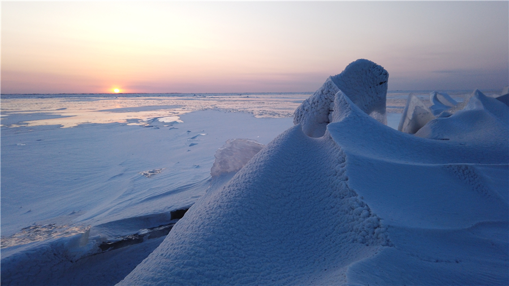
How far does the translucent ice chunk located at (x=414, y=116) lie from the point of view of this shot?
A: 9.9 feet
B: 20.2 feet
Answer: A
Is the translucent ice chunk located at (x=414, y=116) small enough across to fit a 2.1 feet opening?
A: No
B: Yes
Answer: B
